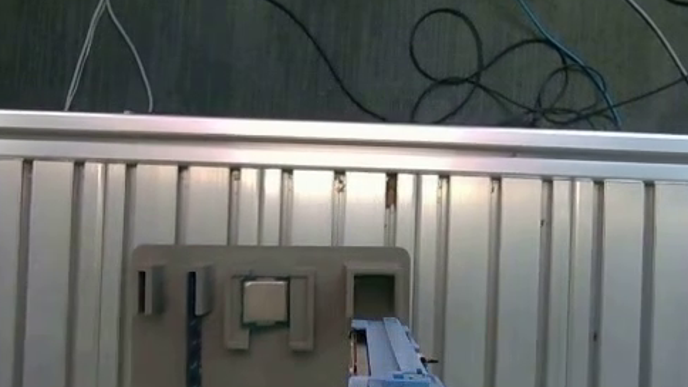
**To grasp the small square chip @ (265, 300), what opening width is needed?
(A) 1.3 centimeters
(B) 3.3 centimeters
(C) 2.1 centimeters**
B

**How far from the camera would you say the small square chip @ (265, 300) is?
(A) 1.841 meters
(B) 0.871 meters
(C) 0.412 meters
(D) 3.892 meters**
C

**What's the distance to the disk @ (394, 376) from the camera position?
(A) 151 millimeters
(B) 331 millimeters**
A

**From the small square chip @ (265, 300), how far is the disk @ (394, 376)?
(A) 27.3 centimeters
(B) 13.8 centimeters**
A

